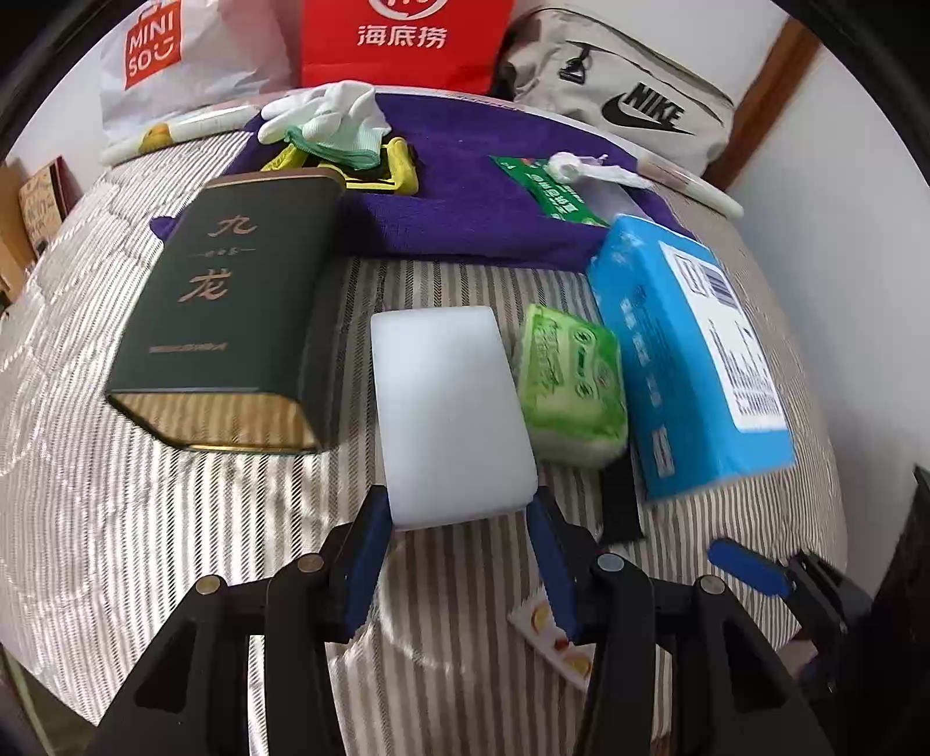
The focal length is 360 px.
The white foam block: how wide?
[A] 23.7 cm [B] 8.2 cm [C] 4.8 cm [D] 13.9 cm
C
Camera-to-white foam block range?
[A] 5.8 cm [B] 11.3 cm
B
